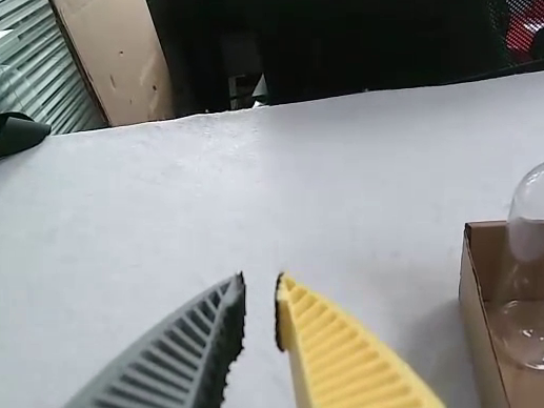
From this vantage point, how far off is the box wall located at x=481, y=327? -> about 20.3 centimeters
Need to know the nearer one: pixel x=442, y=144 or pixel x=37, y=296. -> pixel x=37, y=296
I need to know if pixel x=273, y=367 is closer than 50 centimeters to the camera. (yes/no) -> yes
how far is it pixel x=17, y=395 to the box wall located at x=481, y=327 -> about 23.5 centimeters
Depth of pixel x=31, y=172 from the viewer? -> about 45.5 centimeters
How far away from the viewer does pixel x=104, y=118 sit? -> about 106.5 centimeters
